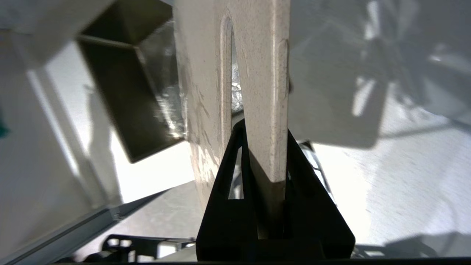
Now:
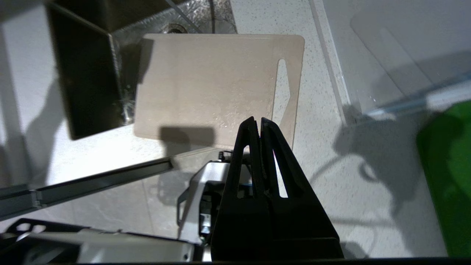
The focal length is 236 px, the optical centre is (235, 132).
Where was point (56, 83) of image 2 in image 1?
[103, 113]
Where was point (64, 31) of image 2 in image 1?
[97, 60]
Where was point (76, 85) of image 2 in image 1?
[120, 109]
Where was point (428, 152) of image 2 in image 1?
out of view
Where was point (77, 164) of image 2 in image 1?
[141, 185]
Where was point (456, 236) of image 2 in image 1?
out of view
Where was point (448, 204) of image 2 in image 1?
out of view
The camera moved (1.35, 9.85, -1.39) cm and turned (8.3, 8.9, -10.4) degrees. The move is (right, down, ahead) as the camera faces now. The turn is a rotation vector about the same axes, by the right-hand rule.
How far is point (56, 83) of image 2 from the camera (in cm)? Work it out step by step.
Match in image 1: (103, 113)
Lens distortion: small
Without the rotation = (103, 113) rotated by (-8.3, -8.9, 10.4) degrees = (55, 118)
Parallax in y = 118 - 83 = 35 px
Pixels from centre = 118 - 132 = -14 px
Depth = (focal length × move down - pixels from centre × move ahead) / parallax = (236 × 9.85 - (-14) × (-1.39)) / 35 = (2324.6 - 19.46) / 35 = 2305.14 / 35 = 65.9 cm
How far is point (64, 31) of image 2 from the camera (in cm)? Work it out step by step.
Match in image 1: (97, 60)
Lens distortion: small
Without the rotation = (97, 60) rotated by (-8.3, -8.9, 10.4) degrees = (64, 62)
Parallax in y = 62 - 31 = 31 px
Pixels from centre = 62 - 132 = -70 px
Depth = (focal length × move down - pixels from centre × move ahead) / parallax = (236 × 9.85 - (-70) × (-1.39)) / 31 = (2324.6 - 97.3) / 31 = 2227.3 / 31 = 71.8 cm
